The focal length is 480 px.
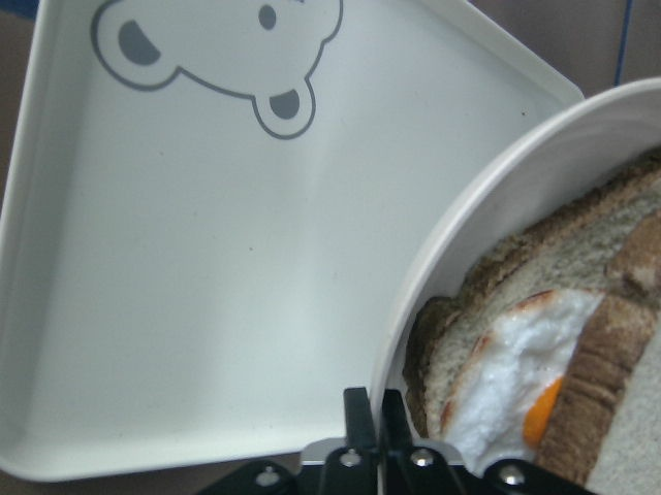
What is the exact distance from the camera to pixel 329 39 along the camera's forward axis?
250 mm

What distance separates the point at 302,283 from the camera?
0.856ft

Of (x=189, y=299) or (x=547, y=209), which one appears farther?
(x=189, y=299)

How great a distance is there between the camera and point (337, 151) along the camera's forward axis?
26.3 cm

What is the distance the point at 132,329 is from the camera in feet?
0.690

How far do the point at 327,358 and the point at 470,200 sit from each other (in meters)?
0.160

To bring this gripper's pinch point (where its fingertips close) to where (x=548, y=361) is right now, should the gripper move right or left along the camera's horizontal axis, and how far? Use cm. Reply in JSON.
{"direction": "right", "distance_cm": 6.7}

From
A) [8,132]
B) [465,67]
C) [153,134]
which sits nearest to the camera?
[8,132]

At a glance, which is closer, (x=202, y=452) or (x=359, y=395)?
(x=359, y=395)

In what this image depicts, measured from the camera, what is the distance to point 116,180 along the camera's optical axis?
0.650 feet

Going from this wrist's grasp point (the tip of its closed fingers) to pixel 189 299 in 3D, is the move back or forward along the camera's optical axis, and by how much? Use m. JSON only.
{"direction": "forward", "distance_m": 0.064}

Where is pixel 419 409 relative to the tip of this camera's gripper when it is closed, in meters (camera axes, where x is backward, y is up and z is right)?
(-0.009, 0.001, 0.018)

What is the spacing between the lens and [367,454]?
11.6cm

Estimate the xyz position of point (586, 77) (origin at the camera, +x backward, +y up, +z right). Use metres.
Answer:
(-0.409, 0.147, 0.216)

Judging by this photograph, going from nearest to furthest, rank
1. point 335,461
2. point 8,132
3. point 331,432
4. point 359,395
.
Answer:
point 335,461 < point 359,395 < point 8,132 < point 331,432

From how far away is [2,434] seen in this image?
183mm

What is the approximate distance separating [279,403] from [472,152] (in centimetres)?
20.9

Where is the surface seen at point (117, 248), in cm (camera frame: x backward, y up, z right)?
(-20.2, 0.1, -9.1)

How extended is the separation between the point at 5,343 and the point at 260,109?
14.7 cm

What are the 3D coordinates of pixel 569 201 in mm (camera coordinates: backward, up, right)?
(-181, 18, 89)

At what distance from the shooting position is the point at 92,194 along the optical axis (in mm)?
194

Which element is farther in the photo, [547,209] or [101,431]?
[101,431]

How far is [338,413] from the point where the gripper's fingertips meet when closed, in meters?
0.135

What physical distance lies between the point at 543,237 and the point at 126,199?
0.167 m

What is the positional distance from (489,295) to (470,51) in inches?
8.23

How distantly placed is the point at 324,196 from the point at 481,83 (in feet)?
0.494

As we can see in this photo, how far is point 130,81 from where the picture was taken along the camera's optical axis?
196mm
